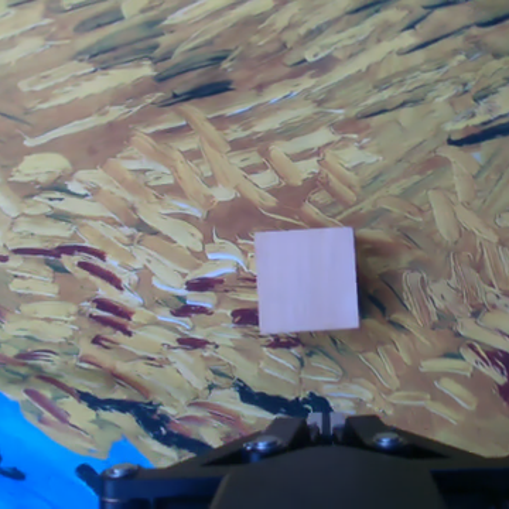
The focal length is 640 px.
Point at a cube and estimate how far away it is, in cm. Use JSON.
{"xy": [307, 256], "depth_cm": 37.0}
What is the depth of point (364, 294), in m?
0.429
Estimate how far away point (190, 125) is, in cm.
42.4
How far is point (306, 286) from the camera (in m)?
0.369
